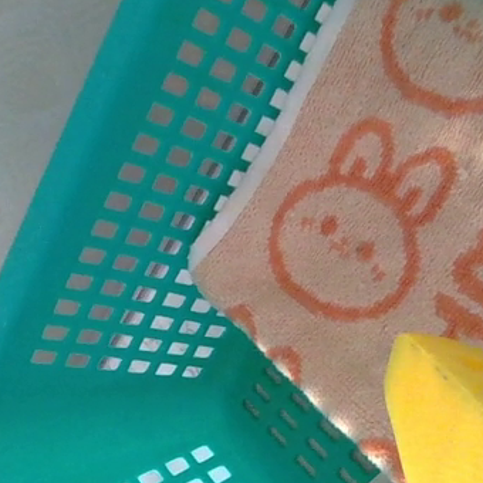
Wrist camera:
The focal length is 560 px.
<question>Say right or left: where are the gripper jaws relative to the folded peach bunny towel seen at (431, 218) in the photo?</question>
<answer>left</answer>
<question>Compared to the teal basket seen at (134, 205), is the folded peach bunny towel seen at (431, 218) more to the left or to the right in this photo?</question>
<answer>right</answer>
